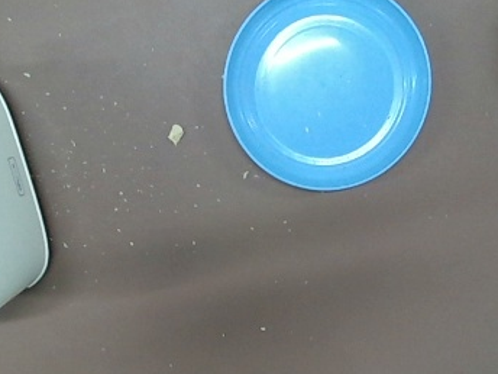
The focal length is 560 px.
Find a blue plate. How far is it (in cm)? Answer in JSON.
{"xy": [329, 64], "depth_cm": 54.6}
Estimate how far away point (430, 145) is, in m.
0.570
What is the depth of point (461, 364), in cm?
61.6
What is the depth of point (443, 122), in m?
0.566
